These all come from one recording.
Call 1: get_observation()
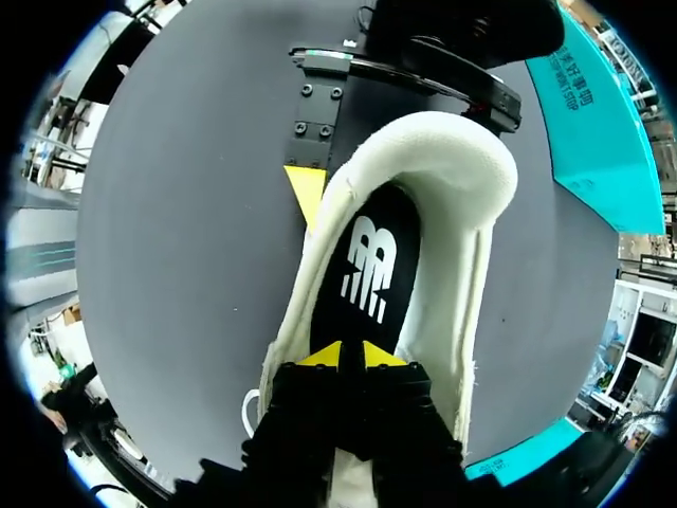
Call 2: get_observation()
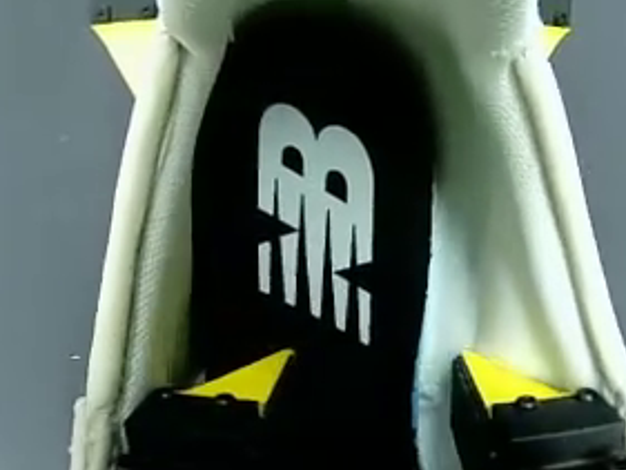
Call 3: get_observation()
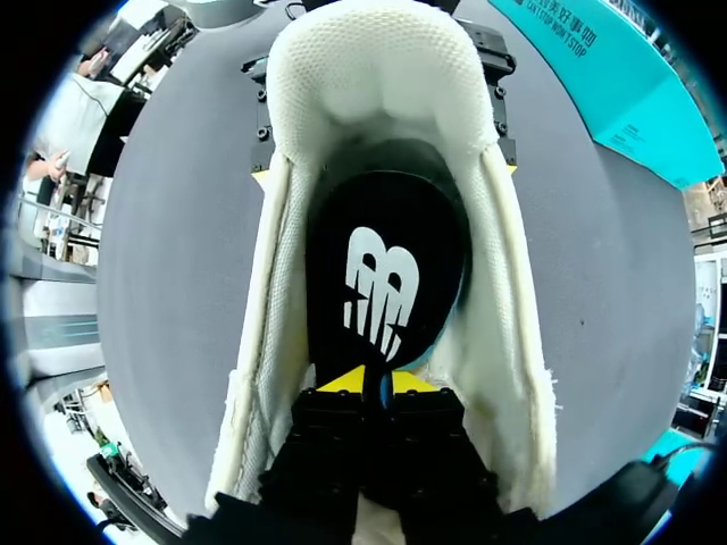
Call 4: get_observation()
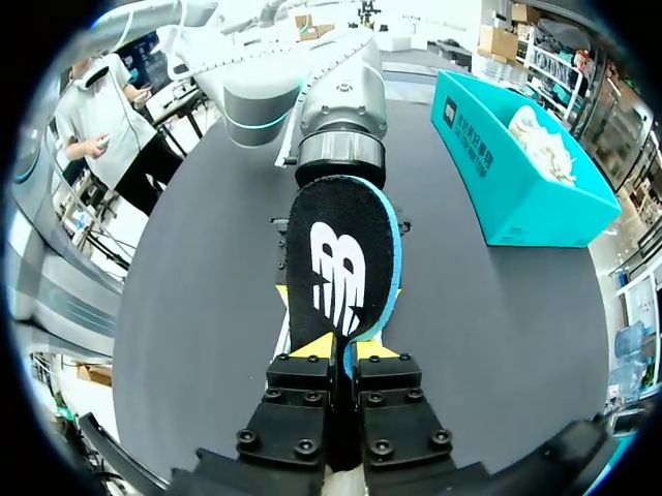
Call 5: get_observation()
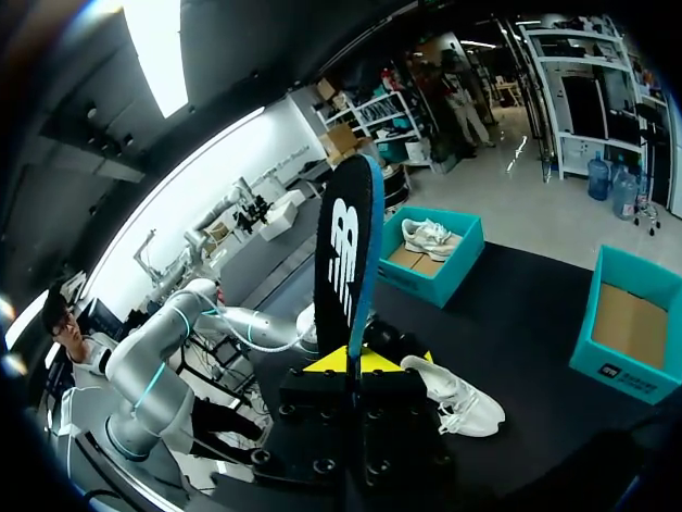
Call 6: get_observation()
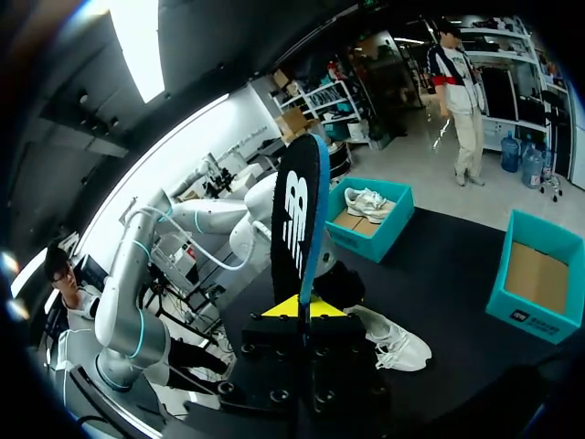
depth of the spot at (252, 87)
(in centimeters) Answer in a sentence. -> Measured from the camera, the spot at (252, 87) is 390.0 centimeters away.
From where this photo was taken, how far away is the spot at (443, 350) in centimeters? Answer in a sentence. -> The spot at (443, 350) has a depth from the camera of 32.7 centimeters.
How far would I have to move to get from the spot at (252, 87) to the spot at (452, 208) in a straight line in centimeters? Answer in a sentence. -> Between the spot at (252, 87) and the spot at (452, 208), the distance is 502.9 centimeters.
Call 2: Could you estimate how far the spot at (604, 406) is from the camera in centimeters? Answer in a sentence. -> Relative to the camera, the spot at (604, 406) sits at a depth of 7.1 centimeters.
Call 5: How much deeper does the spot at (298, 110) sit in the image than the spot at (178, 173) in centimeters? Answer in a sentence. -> Compared with the spot at (178, 173), the spot at (298, 110) is farther from the lens by 79.8 centimeters.
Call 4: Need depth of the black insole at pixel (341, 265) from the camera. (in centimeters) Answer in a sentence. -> The camera sees the black insole at pixel (341, 265) at a depth of 11.0 centimeters.
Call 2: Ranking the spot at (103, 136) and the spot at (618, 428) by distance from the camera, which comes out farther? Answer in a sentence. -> For the spot at (103, 136) versus the spot at (618, 428), the deeper object is the spot at (103, 136).
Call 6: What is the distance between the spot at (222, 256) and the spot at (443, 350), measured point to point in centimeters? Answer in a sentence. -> Measured in 3D, the distance from the spot at (222, 256) to the spot at (443, 350) is 138.3 centimeters.
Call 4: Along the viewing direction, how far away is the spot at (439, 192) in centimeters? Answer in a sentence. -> The spot at (439, 192) has a depth from the camera of 30.9 centimeters.
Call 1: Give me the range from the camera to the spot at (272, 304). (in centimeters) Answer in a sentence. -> The range from the camera to the spot at (272, 304) is 15.7 centimeters.
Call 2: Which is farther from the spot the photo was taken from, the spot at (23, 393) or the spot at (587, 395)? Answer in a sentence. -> Looking at the spot at (23, 393) and the spot at (587, 395), the one further back is the spot at (23, 393).
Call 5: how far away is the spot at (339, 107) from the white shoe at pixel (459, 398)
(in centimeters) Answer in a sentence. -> The segment joining the white shoe at pixel (459, 398) and the spot at (339, 107) has a length of 492.7 centimeters.
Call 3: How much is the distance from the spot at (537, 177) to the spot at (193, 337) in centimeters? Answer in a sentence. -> distance from the spot at (537, 177) to the spot at (193, 337) is roughly 28.7 centimeters
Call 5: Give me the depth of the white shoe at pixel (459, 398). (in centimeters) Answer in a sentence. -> The camera is separated from the white shoe at pixel (459, 398) by 34.6 centimeters.
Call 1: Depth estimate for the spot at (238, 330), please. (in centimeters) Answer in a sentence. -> The spot at (238, 330) has a depth from the camera of 15.7 centimeters.
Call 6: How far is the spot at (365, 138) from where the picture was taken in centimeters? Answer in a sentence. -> The distance between the lens and the spot at (365, 138) is 318.1 centimeters.
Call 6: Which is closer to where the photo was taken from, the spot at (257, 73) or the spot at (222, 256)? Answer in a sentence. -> Of the spot at (257, 73) and the spot at (222, 256), the shallower in depth is the spot at (222, 256).
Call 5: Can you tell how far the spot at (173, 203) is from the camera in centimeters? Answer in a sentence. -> The camera is separated from the spot at (173, 203) by 351.5 centimeters.
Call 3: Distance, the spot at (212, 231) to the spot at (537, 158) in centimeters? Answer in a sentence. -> A straight line from the spot at (212, 231) to the spot at (537, 158) would be 25.0 centimeters long.
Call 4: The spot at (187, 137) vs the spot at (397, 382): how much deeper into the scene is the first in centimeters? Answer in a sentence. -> Behind the spot at (397, 382), at a greater camera distance, sits the spot at (187, 137), by 206.0 centimeters.
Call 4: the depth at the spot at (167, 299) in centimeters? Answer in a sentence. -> The spot at (167, 299) lies at roughly 25.2 centimeters from the camera.
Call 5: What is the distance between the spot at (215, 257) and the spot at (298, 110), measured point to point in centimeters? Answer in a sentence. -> The real-world distance between the spot at (215, 257) and the spot at (298, 110) is approximately 349.3 centimeters.
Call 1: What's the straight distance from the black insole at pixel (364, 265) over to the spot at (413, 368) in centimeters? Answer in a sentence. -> The direct distance between the black insole at pixel (364, 265) and the spot at (413, 368) works out to 6.0 centimeters.
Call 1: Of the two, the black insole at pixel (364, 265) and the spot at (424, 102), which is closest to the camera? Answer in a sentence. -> Of the black insole at pixel (364, 265) and the spot at (424, 102), nearest the camera position is the black insole at pixel (364, 265).
